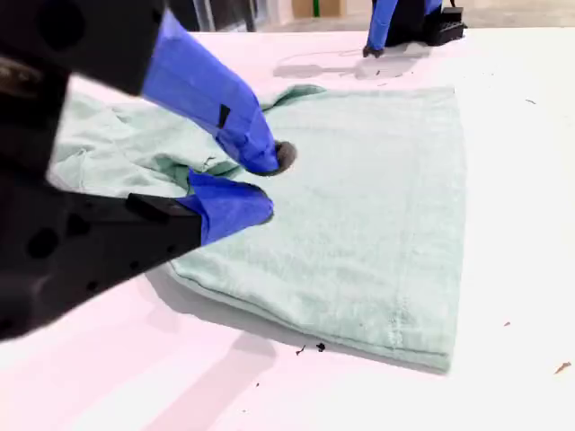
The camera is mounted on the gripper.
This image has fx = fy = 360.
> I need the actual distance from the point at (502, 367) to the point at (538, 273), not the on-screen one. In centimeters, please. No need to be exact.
5
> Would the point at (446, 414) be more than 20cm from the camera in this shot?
No
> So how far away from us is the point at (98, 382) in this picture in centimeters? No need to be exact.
15
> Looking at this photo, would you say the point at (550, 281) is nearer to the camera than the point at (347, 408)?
No
